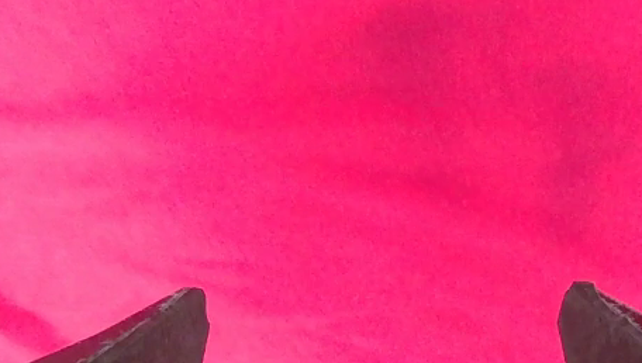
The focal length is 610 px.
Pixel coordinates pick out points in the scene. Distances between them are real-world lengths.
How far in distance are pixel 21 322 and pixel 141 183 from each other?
0.092 m

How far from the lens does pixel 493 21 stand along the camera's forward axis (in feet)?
0.525

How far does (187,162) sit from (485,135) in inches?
3.82

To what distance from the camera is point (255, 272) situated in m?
0.210

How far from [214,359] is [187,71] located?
0.346 ft

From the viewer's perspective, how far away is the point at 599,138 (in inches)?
6.23

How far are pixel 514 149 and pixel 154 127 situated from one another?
4.55 inches

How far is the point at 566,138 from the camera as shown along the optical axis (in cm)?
16.1

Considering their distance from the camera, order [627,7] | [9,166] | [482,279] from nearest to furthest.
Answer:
[627,7] < [482,279] < [9,166]

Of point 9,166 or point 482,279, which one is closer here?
point 482,279

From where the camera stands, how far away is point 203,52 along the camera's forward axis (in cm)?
19.2

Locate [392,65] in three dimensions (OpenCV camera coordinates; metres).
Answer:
(0.020, -0.033, 0.173)

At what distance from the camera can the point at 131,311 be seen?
0.234 m

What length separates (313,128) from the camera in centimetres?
18.7

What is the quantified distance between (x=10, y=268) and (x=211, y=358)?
88mm

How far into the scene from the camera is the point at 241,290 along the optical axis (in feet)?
0.702

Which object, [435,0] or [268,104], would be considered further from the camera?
[268,104]

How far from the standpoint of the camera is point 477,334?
0.188 m

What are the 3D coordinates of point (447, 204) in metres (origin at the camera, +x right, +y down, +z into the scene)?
(0.038, 0.007, 0.179)

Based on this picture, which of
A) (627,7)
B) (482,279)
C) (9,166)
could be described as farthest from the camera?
(9,166)

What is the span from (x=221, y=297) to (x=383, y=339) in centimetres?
6.0

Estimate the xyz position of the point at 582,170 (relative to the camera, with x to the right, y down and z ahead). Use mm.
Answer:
(72, -3, 162)

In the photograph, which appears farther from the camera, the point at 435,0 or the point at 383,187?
the point at 383,187
